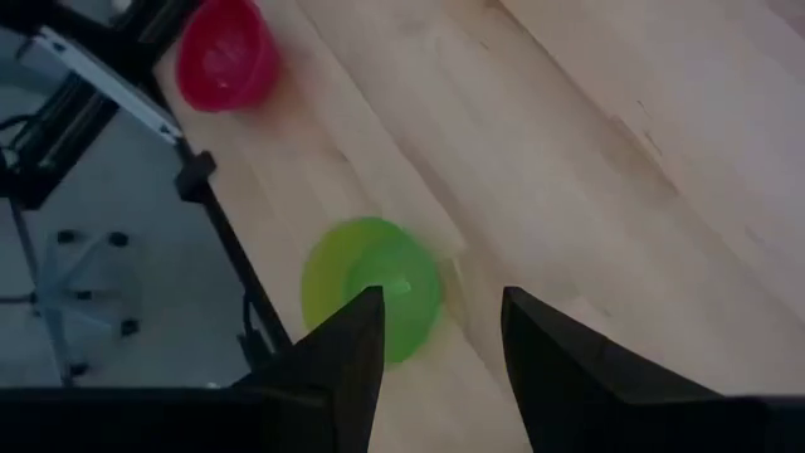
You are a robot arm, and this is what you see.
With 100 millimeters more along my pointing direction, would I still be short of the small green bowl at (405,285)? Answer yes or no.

yes

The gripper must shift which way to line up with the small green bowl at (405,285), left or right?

left

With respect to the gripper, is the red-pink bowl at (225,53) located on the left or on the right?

left

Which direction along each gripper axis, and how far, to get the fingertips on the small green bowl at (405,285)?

left: 10 millimeters, then down: 109 millimeters, then forward: 208 millimeters

